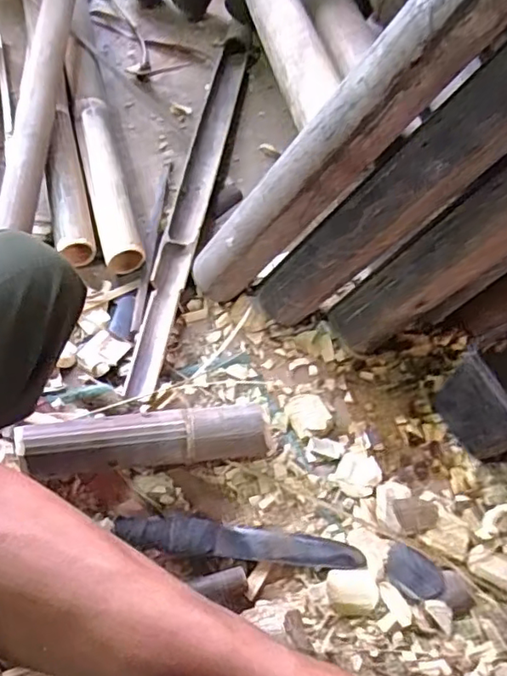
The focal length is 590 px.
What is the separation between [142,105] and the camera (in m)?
0.909

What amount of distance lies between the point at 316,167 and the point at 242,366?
0.241 metres

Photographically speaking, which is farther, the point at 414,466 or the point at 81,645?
the point at 414,466

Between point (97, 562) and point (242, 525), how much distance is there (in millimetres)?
400

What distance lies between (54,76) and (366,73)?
480mm

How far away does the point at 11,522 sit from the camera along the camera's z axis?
0.234m

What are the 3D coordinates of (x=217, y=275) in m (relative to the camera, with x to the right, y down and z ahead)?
(-0.047, -0.075, 0.723)

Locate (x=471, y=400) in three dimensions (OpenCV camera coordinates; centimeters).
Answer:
(23.4, 7.0, 68.8)

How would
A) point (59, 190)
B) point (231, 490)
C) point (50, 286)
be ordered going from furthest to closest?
point (59, 190), point (231, 490), point (50, 286)

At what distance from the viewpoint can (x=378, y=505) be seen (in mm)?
654

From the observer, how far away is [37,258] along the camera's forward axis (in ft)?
1.449

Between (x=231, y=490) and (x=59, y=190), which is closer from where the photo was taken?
(x=231, y=490)

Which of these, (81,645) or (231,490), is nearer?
(81,645)

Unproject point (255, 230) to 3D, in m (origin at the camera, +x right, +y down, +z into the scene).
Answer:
(-0.001, -0.117, 0.661)

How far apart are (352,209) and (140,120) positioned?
0.422m

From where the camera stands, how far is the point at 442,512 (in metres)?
0.660

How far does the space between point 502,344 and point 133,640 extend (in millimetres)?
556

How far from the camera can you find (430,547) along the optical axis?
2.111 feet

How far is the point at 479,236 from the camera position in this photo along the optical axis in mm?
611

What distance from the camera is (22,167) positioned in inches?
28.58

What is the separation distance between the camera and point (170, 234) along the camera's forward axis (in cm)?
76.6

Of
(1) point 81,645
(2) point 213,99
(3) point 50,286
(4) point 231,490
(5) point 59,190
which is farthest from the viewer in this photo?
(2) point 213,99

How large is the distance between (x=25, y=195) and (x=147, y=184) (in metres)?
0.177
